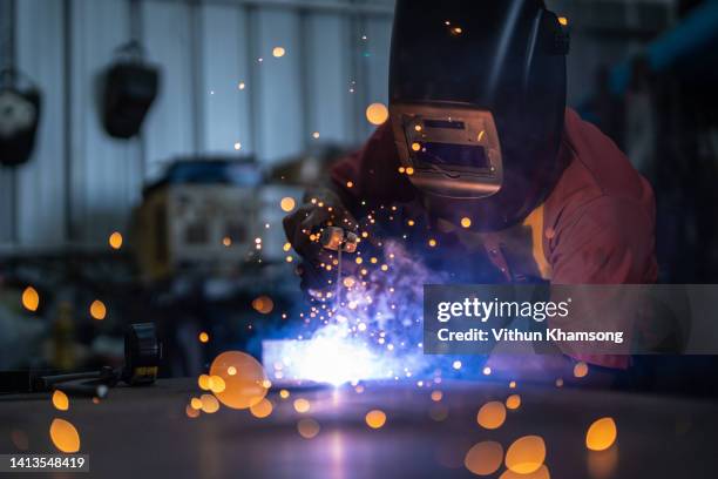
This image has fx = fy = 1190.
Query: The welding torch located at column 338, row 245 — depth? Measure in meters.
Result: Somewhere near 1.623 m.
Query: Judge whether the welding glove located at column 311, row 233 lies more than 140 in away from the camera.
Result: no
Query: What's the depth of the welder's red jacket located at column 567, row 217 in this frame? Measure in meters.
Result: Roughly 1.614 m from the viewpoint.
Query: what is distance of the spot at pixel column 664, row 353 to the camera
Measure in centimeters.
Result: 161.2 cm from the camera.
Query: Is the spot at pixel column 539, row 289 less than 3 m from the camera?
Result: yes
